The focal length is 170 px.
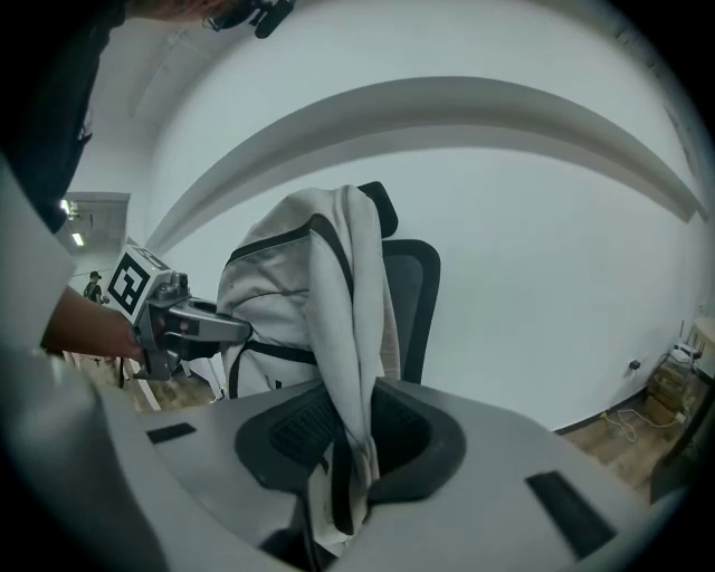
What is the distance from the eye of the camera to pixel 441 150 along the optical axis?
391mm

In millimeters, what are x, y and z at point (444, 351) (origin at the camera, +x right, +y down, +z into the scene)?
(236, 177, 420)

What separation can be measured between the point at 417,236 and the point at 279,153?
65.1 cm

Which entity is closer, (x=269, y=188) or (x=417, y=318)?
(x=417, y=318)

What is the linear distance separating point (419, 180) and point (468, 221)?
183mm

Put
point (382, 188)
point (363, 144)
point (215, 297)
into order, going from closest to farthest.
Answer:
point (382, 188)
point (363, 144)
point (215, 297)

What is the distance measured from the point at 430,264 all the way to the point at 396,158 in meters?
0.352

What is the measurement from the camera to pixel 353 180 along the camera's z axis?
487 millimetres

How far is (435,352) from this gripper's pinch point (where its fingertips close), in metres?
0.411

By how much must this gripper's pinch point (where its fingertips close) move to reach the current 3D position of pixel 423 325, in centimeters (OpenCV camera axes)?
(16.3, 3.8, 27.3)

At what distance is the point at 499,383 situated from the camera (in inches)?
14.74

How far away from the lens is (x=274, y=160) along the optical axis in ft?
1.888

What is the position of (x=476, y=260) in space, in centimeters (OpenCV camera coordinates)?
(32.1, -7.1, 40.2)

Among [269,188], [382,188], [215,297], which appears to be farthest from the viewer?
[215,297]

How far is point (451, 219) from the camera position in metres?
0.413

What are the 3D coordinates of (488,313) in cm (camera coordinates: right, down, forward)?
(35.1, 7.1, 38.6)

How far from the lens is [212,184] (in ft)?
2.120

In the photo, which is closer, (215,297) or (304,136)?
(304,136)

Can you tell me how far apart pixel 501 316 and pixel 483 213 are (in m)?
0.285

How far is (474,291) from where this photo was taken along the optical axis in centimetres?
40.4

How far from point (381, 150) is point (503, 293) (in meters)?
0.556

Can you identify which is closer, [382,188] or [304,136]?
[382,188]

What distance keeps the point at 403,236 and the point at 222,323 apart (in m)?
0.450

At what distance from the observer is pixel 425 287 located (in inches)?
14.96

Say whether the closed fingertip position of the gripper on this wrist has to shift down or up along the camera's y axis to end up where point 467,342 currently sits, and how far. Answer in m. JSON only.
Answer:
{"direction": "down", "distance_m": 0.096}

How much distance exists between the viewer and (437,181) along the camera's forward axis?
0.411 meters

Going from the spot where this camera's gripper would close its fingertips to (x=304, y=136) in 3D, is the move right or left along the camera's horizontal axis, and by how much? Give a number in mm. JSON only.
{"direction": "left", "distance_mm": 194}
